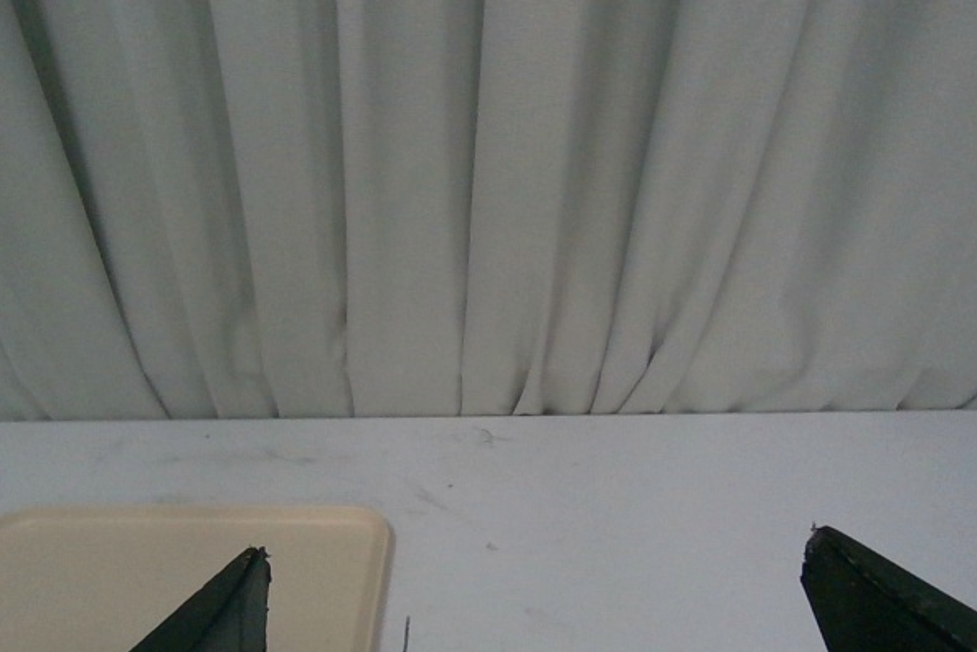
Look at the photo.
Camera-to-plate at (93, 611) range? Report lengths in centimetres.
42.7

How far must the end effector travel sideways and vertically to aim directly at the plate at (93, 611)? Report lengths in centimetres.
24.7 to the left / 26.2 down

